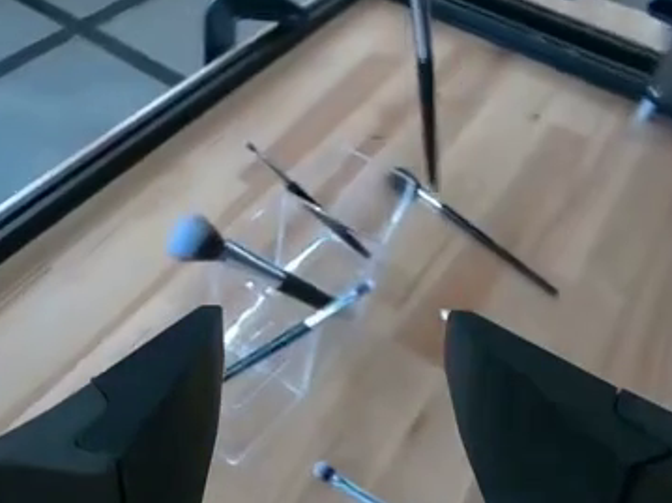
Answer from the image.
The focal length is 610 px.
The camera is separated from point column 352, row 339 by 15.3 inches.
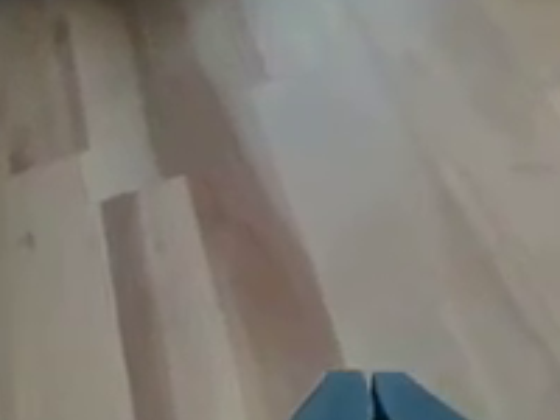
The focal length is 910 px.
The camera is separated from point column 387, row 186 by 16.5 inches.
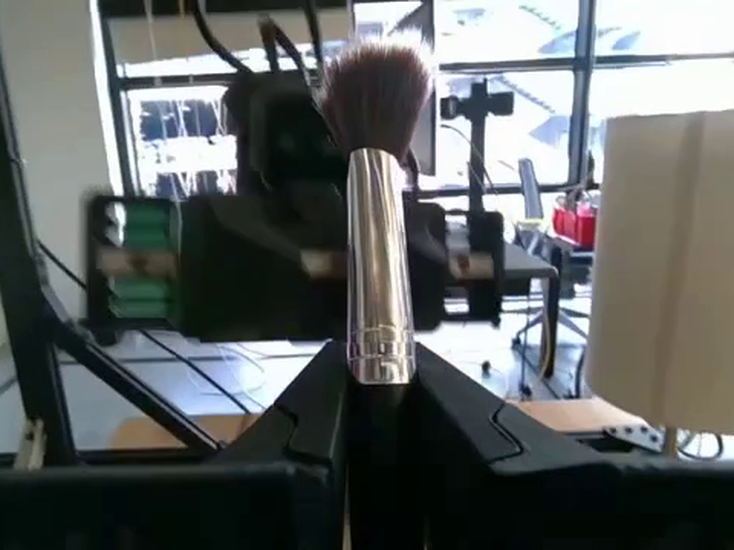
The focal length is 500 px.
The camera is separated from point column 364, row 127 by 4.2 inches.
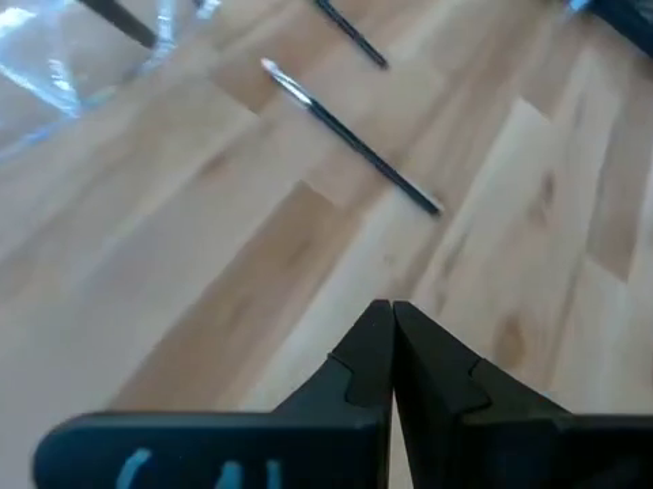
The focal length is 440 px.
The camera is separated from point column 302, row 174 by 9.9 inches.
